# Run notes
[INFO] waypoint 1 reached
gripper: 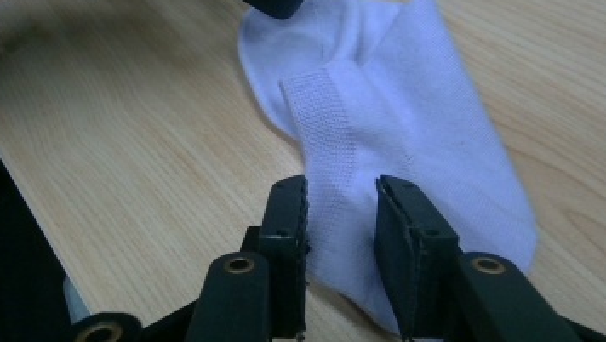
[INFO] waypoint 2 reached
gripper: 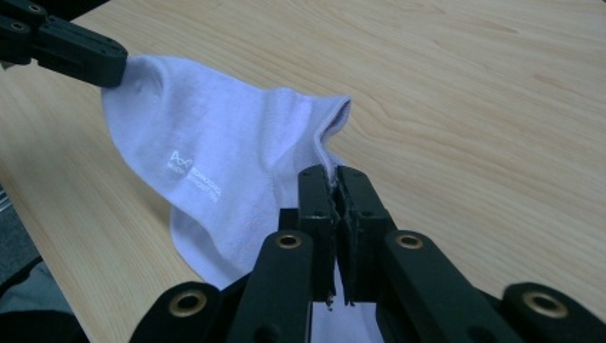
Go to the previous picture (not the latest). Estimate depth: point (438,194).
0.095 m

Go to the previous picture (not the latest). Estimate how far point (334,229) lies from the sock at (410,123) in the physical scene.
0.042 m

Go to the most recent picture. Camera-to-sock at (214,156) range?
0.173 m

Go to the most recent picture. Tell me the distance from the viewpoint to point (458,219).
0.195 m

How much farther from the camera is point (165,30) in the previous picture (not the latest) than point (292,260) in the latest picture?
0.109 m

